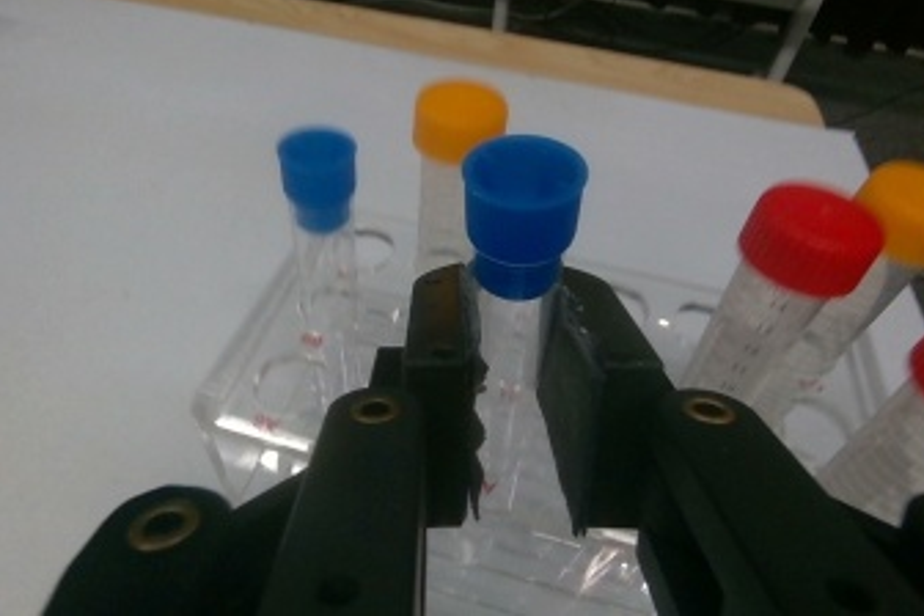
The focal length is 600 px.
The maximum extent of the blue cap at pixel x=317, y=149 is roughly 2.2 cm.
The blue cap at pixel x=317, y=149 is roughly 1.4 cm across.
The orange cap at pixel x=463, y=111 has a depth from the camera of 13.0 cm.
